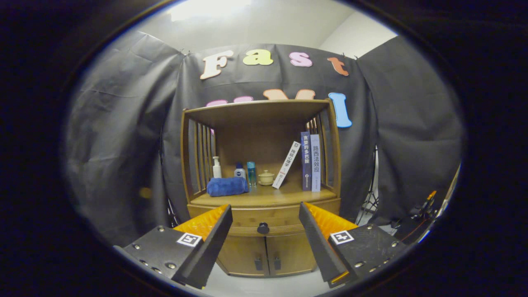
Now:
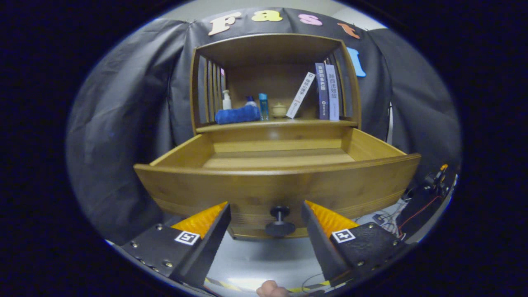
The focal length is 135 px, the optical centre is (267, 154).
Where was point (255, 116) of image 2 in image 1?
[244, 190]
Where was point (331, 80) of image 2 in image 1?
[314, 153]
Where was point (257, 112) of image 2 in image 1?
[245, 186]
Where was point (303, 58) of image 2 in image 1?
[290, 119]
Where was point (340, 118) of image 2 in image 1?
[322, 187]
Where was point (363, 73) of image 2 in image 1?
[348, 122]
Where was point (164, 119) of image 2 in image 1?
[158, 173]
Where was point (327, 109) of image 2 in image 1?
[310, 182]
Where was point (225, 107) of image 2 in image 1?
[215, 174]
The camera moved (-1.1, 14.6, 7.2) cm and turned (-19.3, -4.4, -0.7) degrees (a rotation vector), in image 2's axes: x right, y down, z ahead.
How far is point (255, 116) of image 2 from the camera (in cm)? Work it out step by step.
Match in image 1: (244, 190)
Lens distortion: too large to triangulate
Depth ≈ 49.9 cm
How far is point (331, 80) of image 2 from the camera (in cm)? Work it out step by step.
Match in image 1: (314, 153)
Lens distortion: too large to triangulate
Depth ≈ 37.8 cm
